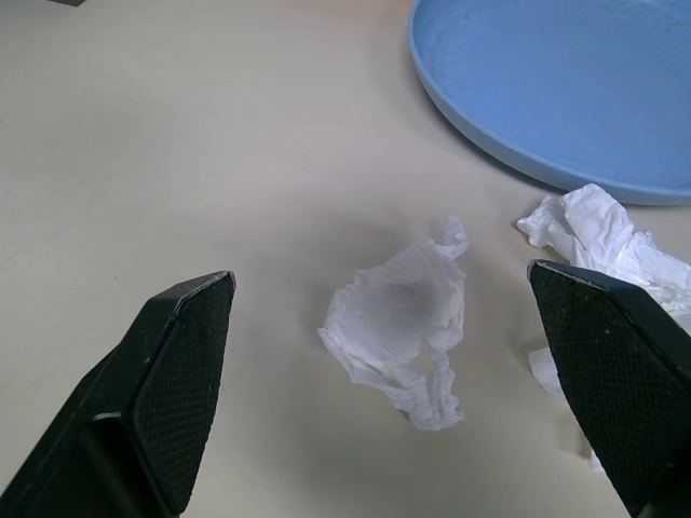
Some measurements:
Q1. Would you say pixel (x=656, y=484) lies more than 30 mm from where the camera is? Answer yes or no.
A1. Yes

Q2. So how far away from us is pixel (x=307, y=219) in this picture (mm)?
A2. 175 mm

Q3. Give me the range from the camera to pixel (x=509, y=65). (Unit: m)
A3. 0.222 m

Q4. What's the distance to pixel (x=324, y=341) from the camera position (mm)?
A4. 138 mm

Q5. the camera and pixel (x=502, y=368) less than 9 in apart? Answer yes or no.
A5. Yes

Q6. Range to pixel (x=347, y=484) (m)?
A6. 0.117 m

